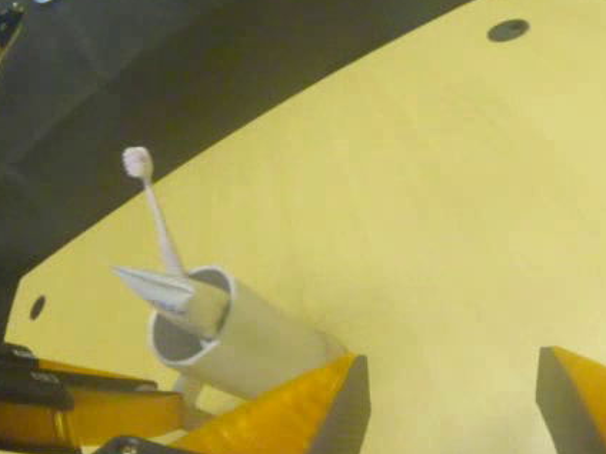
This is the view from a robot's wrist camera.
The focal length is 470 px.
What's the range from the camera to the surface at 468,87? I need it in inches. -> 17 in
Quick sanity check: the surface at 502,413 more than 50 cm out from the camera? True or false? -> false
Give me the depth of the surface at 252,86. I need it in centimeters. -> 66 cm
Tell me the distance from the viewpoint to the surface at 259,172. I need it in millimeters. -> 561 mm
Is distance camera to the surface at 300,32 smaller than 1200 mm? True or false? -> true
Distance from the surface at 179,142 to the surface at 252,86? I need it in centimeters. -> 16 cm
